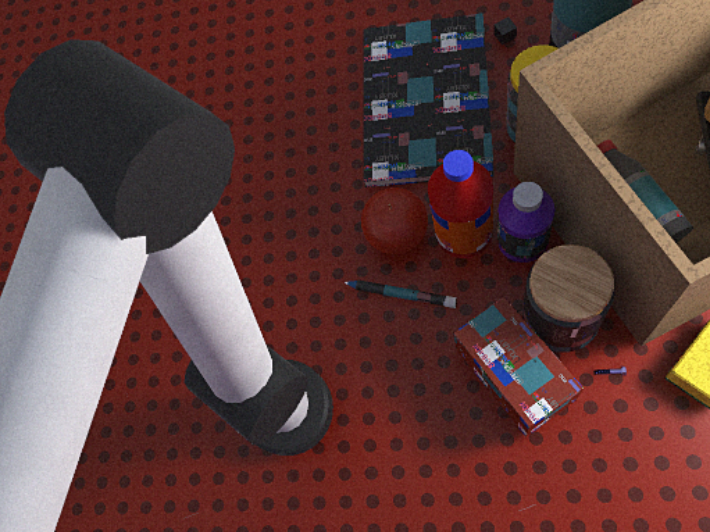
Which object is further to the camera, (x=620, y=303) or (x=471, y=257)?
(x=471, y=257)

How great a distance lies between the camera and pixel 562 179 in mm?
780

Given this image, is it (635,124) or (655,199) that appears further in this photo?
(635,124)

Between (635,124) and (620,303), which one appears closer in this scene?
(620,303)

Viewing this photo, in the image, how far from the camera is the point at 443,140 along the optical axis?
94.3 centimetres

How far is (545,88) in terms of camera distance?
71.4 cm

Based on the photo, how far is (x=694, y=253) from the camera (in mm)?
853

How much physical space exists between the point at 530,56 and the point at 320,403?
0.466m

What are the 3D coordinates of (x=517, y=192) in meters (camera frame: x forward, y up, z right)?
(0.781, 0.078, 0.172)

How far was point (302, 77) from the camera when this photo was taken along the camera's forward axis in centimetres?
103.8

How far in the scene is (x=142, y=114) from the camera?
0.343m

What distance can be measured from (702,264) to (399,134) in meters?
0.439

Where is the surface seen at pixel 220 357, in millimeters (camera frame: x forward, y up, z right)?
(576, -75, -110)

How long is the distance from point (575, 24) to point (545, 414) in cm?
46.0

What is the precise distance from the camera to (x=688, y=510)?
766 millimetres

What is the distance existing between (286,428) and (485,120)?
0.466 metres

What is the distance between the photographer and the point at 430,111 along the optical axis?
96.2cm
